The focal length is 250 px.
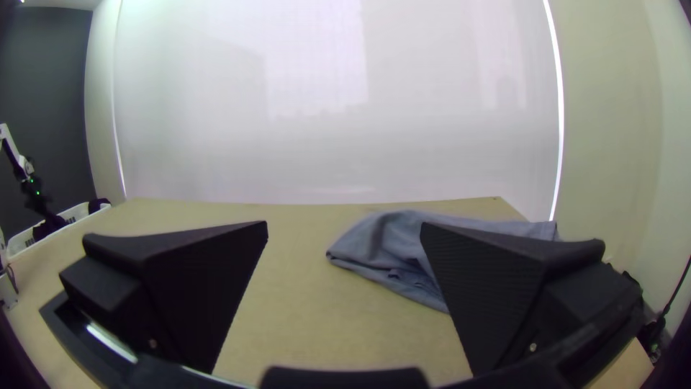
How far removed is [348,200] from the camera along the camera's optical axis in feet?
2.31

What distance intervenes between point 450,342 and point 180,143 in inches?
37.85

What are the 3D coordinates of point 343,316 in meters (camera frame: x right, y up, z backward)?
(-0.003, -0.165, -0.234)

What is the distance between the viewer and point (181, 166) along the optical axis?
2.578 ft

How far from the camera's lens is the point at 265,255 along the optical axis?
0.37 m

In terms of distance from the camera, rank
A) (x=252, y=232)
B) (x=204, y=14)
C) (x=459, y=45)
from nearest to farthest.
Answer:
(x=252, y=232) < (x=459, y=45) < (x=204, y=14)

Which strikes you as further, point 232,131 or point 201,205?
point 232,131

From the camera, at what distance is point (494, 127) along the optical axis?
59.4cm

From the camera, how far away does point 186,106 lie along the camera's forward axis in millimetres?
734

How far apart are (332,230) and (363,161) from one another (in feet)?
0.89

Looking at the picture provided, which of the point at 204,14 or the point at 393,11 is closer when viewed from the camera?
the point at 393,11

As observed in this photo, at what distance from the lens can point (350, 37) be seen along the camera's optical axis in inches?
24.12

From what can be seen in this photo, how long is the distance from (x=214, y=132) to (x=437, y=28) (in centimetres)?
75.1

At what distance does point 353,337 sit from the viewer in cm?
20.3

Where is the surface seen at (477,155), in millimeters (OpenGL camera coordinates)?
(364, 28, -618)

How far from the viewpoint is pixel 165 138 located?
777 millimetres

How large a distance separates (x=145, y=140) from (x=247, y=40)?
0.65 metres

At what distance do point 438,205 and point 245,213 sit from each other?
44.5 centimetres

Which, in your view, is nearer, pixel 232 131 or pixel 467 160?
pixel 467 160

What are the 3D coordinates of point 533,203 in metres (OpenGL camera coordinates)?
(0.593, -0.120, -0.610)

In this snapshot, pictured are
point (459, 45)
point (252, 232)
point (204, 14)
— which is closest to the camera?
point (252, 232)

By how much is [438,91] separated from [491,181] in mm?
296

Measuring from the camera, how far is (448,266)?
0.264ft
